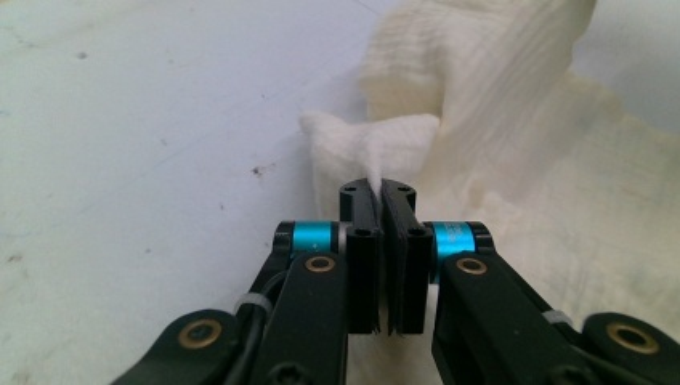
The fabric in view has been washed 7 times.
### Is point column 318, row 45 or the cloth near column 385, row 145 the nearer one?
The cloth near column 385, row 145.

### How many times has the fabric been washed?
7 times

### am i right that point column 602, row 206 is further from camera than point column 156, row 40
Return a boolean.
False

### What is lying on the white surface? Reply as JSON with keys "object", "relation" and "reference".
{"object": "cream cloth", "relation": "on", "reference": "white surface"}

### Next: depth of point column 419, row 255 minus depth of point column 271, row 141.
-12.3 centimeters.

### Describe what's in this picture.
A black two-jaw gripper with blue metallic parts is pinching a cream-coloured fabric on a white, slightly marked surface.

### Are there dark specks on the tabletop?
Yes, a few.

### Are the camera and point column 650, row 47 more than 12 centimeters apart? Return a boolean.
True

